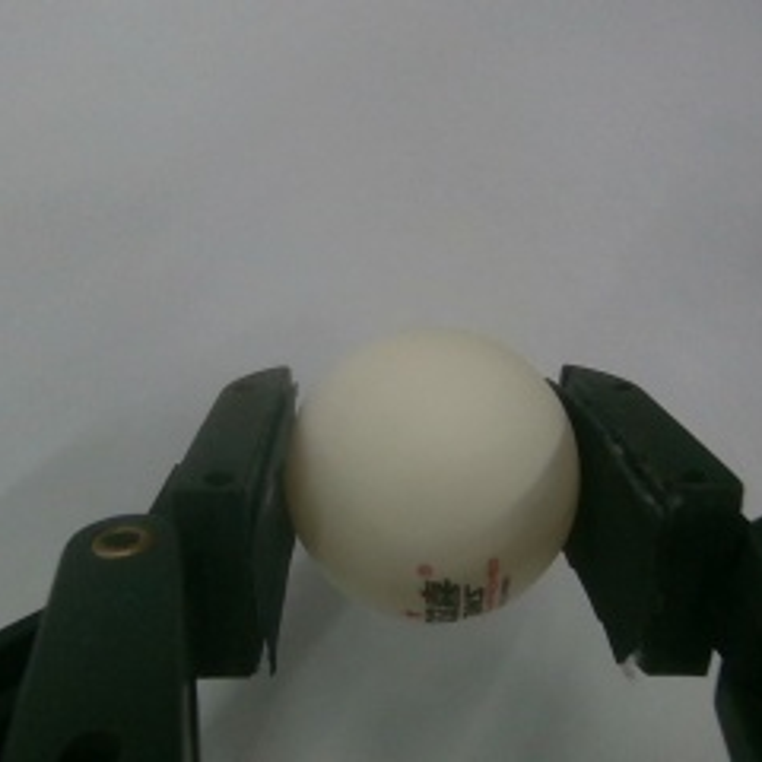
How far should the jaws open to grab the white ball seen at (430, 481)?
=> Around 3.3 cm
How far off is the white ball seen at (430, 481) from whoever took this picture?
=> Around 6.7 cm
